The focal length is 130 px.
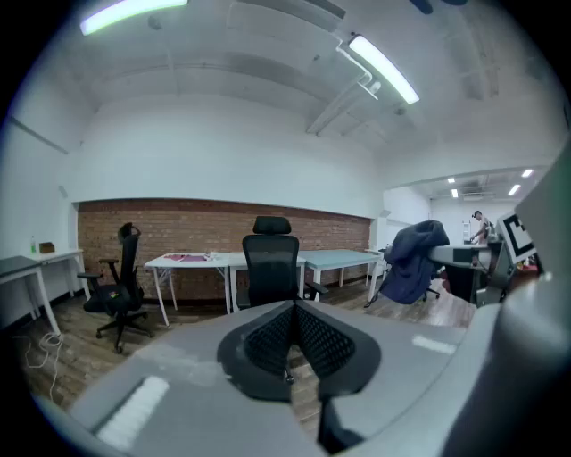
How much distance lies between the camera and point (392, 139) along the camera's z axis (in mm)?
2127

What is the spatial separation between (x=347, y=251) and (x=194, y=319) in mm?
2414

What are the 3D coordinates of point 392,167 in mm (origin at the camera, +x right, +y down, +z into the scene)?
(2142, -1415, 2253)

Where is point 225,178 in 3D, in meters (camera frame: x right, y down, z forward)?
(-0.795, -0.698, 1.495)

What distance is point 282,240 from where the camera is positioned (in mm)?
1225

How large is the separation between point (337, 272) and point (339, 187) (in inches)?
61.73

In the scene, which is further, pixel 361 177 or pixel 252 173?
pixel 361 177

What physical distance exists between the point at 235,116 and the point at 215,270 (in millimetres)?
2141

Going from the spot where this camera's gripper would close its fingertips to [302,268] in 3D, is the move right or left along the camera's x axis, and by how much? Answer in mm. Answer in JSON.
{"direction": "right", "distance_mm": 127}

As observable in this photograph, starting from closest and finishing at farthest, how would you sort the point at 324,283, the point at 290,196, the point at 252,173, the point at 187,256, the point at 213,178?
the point at 187,256
the point at 213,178
the point at 252,173
the point at 290,196
the point at 324,283

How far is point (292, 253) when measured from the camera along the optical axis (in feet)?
4.05

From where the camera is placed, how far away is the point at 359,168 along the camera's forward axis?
240.9 centimetres

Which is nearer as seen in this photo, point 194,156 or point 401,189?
point 194,156

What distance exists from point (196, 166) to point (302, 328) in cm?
191.7

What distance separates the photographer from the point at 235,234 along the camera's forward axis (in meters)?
1.71

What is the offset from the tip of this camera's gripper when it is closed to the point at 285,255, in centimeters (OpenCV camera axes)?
(-4.3, 13.8, 109.7)

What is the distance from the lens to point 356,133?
7.098ft

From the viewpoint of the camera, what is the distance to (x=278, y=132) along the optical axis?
172.6 centimetres

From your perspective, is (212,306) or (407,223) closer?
(212,306)

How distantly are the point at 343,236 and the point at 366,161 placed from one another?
1778mm

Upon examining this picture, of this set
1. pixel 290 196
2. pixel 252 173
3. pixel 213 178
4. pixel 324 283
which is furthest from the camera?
pixel 324 283

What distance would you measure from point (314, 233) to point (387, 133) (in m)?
2.58

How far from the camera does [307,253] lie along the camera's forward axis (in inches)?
72.65

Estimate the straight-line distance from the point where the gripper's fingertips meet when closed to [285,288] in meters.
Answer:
1.13

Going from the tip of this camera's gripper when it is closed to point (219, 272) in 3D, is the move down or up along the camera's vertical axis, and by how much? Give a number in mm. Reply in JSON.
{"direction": "down", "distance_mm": 452}

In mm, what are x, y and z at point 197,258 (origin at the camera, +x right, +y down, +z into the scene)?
(-960, 248, 1233)

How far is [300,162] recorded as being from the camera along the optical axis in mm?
1890
